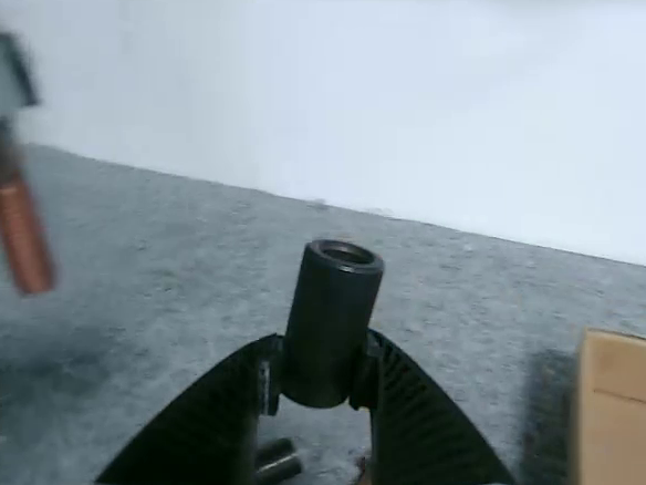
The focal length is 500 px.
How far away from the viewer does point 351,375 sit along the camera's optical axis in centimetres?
11.9

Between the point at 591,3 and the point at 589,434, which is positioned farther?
the point at 591,3

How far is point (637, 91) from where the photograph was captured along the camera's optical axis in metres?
0.372

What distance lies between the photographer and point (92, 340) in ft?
1.126

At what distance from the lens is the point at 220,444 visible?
0.281 ft

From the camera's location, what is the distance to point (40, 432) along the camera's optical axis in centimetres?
27.5

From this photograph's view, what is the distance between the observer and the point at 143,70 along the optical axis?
0.568m

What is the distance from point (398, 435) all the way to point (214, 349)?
0.259m

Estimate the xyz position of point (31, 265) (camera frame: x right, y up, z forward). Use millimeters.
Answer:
(-67, -5, 118)

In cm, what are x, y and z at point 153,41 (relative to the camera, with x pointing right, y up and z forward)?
(-18.1, 21.4, 54.5)

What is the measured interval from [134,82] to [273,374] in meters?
0.553

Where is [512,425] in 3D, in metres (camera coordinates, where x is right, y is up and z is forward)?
(0.105, -0.102, 0.272)

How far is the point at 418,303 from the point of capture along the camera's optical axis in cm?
37.5

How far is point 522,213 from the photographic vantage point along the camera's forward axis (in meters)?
0.451

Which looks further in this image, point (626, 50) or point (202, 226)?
point (202, 226)

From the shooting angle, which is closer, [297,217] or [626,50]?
[626,50]

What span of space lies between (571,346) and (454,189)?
0.188 metres

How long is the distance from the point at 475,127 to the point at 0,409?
40.1cm

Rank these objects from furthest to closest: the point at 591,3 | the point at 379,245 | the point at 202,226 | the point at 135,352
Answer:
the point at 202,226
the point at 379,245
the point at 591,3
the point at 135,352

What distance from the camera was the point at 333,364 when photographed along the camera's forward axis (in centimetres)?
11.4

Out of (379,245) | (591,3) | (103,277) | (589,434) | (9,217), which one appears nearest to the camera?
(9,217)

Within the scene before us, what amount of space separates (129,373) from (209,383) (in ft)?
0.787

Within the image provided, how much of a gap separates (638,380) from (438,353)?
11.4 cm
